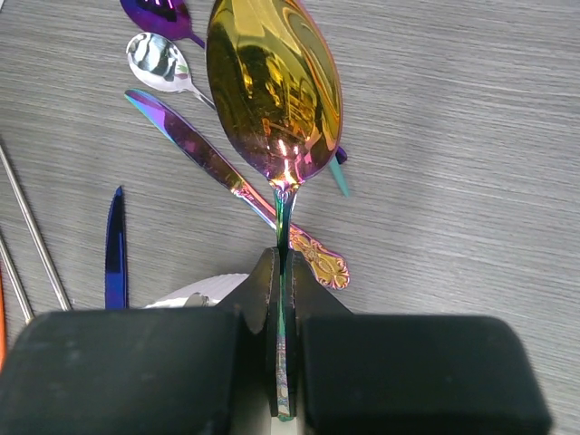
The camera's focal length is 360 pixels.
the spot at pixel (551,395) z distance from camera = 242 mm
range to the spot at pixel (478,41) = 241 mm
viewer distance to the spot at pixel (402,75) = 249 mm
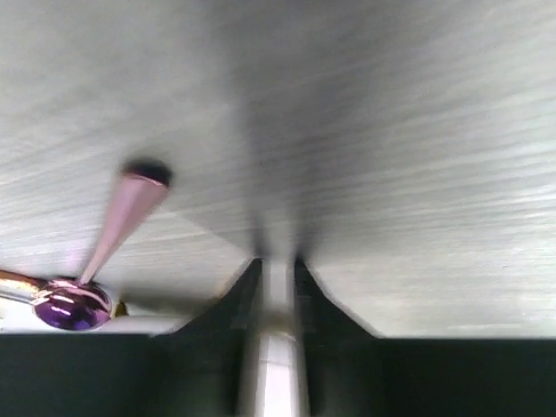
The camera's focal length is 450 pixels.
the spot at pixel (516,129) z distance from camera = 68 mm
range to the spot at pixel (341,5) = 51 mm
viewer distance to the spot at pixel (155,153) = 91 mm
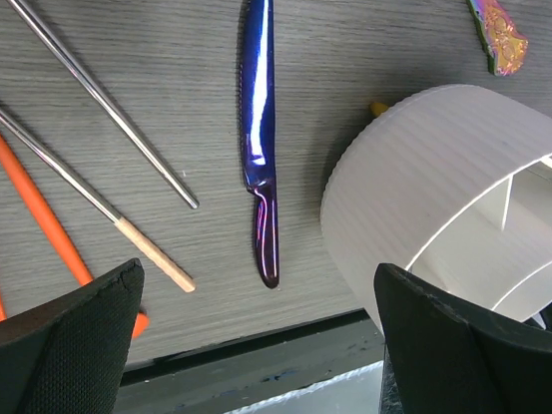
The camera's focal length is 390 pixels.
the spot at pixel (318,21) z distance from camera = 190 mm
range to the spot at pixel (521,365) = 65 mm
viewer distance to the spot at pixel (430,219) = 172 mm
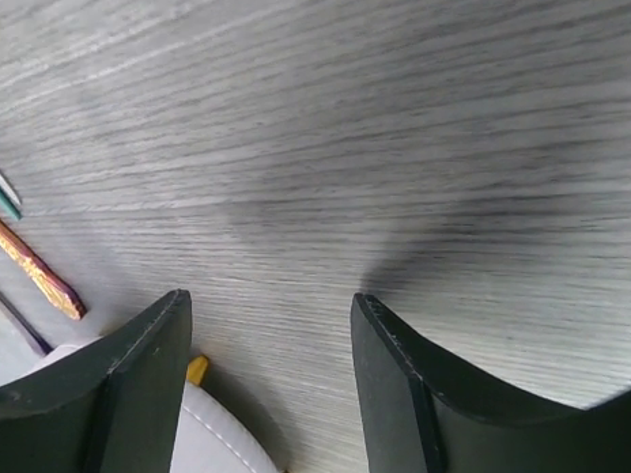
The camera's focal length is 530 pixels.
the spot at pixel (441,405) z distance from camera = 72 mm
range to the spot at pixel (174,190) = 166 mm
viewer distance to the spot at pixel (291,136) = 128 mm
